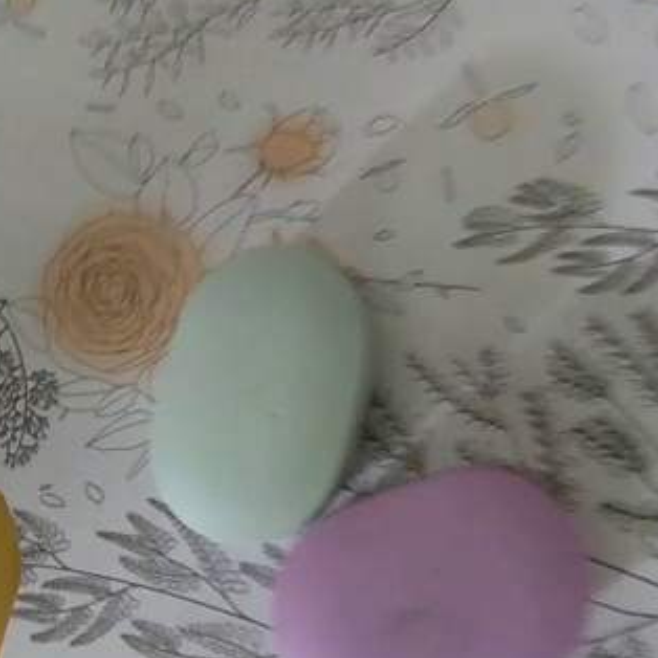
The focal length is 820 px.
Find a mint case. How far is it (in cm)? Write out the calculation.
Location: (260, 388)
Edge pixels: (205, 532), (316, 254)
Size in pixels = √((316 − 205)² + (532 − 254)²) = 299 px
Physical size ≈ 6.0 cm
Distance = focal length × physical size / size in pixels = 820 × 6.0 / 299 = 16.5 cm
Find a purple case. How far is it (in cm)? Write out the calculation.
Location: (434, 596)
Edge pixels: (279, 653), (583, 551)
Size in pixels = √((583 − 279)² + (653 − 551)²) = 321 px
Physical size ≈ 5.9 cm
Distance = focal length × physical size / size in pixels = 820 × 5.9 / 321 = 15.1 cm
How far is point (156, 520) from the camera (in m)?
0.18
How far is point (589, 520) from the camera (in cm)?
17.0
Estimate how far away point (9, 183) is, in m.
0.21
